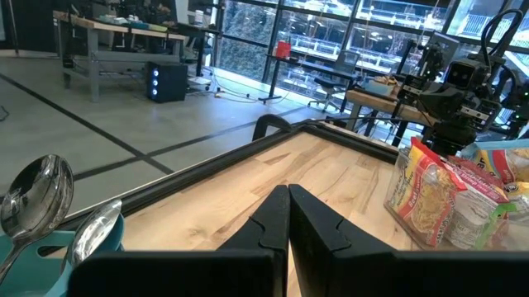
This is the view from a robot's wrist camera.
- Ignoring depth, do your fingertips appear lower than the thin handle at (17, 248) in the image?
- no
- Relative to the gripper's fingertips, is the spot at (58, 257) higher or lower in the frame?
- lower
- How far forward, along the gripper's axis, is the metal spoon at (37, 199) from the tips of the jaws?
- 81 mm
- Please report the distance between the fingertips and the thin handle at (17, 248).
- 209 mm
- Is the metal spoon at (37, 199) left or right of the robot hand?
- left
